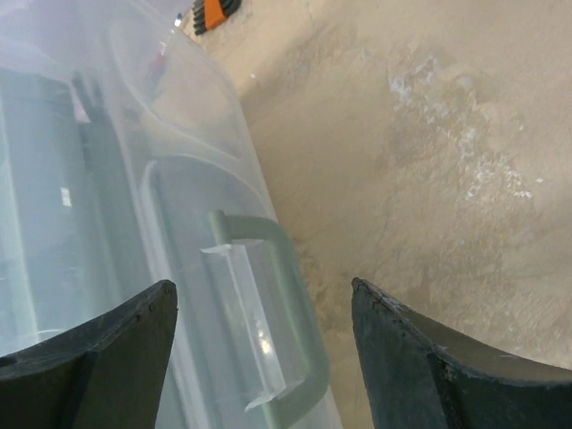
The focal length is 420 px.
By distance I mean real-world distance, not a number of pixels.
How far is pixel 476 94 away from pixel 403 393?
0.275 m

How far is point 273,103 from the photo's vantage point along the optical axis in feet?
1.423

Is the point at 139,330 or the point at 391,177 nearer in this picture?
the point at 139,330

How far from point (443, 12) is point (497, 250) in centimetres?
18.4

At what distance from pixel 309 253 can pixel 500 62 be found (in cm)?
22.4

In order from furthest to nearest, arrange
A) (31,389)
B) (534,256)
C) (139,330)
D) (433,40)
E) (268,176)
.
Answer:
(268,176) > (433,40) > (534,256) > (139,330) > (31,389)

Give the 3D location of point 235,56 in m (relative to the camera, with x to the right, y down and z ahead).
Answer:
(-0.058, -0.178, 0.468)

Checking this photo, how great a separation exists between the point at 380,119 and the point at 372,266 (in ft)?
0.414

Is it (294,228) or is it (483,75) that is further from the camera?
(294,228)

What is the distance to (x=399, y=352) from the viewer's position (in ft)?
0.313

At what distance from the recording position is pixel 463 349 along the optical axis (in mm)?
84

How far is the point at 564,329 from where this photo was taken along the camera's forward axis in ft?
0.915

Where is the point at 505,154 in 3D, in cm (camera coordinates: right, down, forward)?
(15.4, -4.2, 29.8)

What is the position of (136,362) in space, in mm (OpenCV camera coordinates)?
(-37, 36, 99)

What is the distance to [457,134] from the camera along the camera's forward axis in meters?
0.318

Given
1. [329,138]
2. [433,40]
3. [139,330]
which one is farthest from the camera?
[329,138]

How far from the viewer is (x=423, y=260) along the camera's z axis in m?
0.338

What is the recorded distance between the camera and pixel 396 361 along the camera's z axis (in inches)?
3.83

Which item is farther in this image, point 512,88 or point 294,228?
point 294,228

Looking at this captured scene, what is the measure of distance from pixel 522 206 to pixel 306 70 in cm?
22.8

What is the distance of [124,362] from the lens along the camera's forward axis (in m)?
0.092

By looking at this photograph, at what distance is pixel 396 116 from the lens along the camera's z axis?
34.8cm

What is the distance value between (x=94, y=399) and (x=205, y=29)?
0.491m
